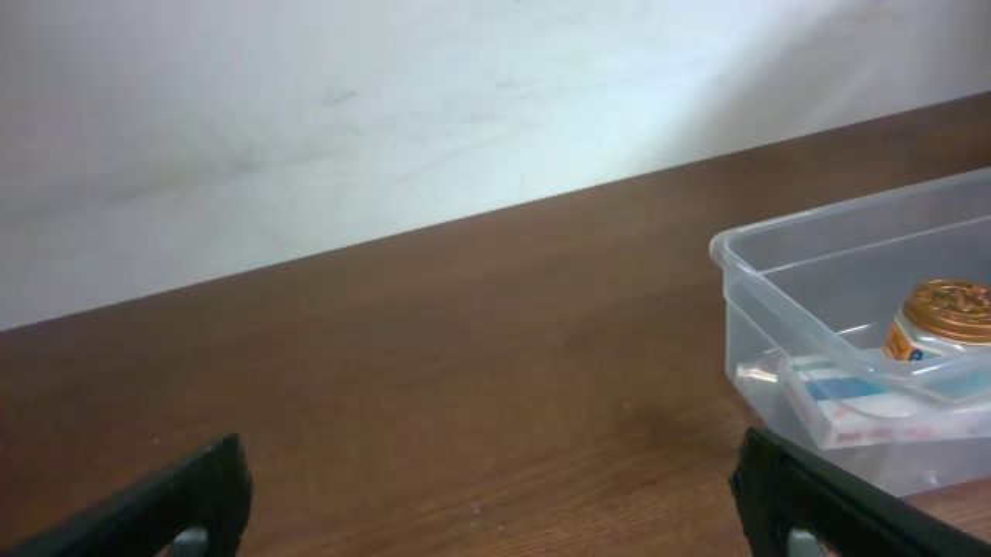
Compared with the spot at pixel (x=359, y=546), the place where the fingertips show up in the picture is higher.
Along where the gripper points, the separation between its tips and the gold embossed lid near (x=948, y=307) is 14.0 centimeters.
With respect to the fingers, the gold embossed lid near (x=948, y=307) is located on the right.
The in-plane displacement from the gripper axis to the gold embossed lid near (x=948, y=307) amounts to 21.9 centimeters to the right and 4.5 centimeters down.
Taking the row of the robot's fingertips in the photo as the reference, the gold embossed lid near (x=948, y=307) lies above it.
